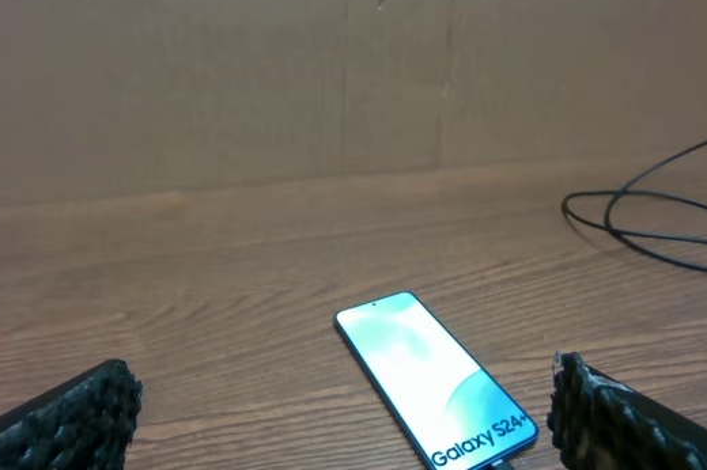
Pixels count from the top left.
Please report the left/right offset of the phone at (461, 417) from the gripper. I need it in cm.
7.1 cm to the right
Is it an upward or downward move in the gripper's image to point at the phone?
down
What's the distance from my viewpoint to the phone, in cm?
27.8 cm
